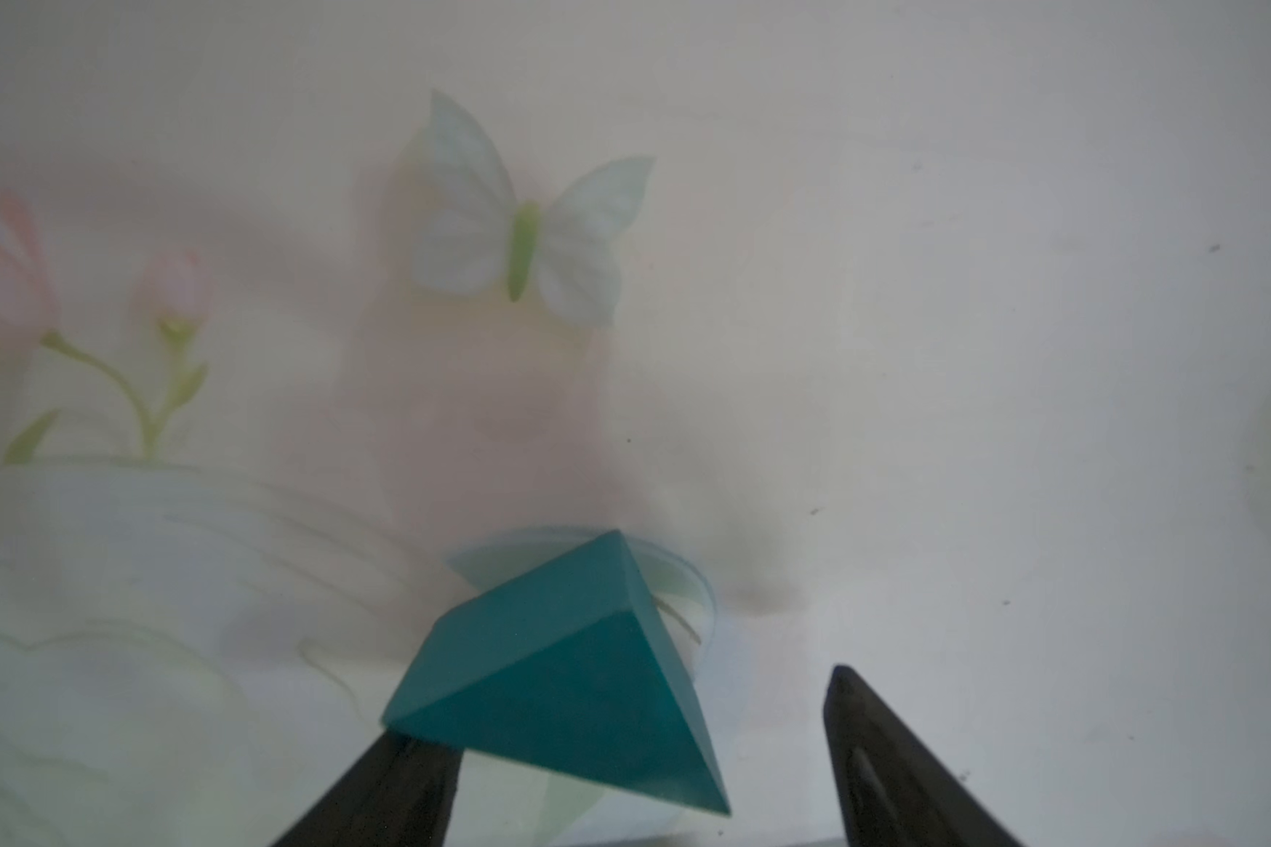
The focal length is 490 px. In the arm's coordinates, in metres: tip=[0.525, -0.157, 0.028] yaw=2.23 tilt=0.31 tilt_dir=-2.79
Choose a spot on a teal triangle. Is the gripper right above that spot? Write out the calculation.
Teal triangle: pixel (566, 680)
Spot straight below the gripper: (652, 699)
Error right in the picture ≈ -0.015 m
Error up in the picture ≈ 0.015 m
Picture right, in the arm's axes = (cos(yaw), sin(yaw)) = (cos(2.23), sin(2.23)) = (-0.612, 0.790)
Picture up, in the arm's axes = (-sin(yaw), cos(yaw)) = (-0.790, -0.612)
Move = error right × picture right + error up × picture up = -0.015 × (-0.612, 0.790) + 0.015 × (-0.790, -0.612) = (-0.003, -0.021) m
Goal = tip + move = (0.525, -0.157) + (-0.003, -0.021) = (0.522, -0.178) m
Distance to move = √((-0.003)² + (-0.021)²) = 0.021 m
Lined up (within 0.02 m)? 0.021 ≥ 0.02, so no
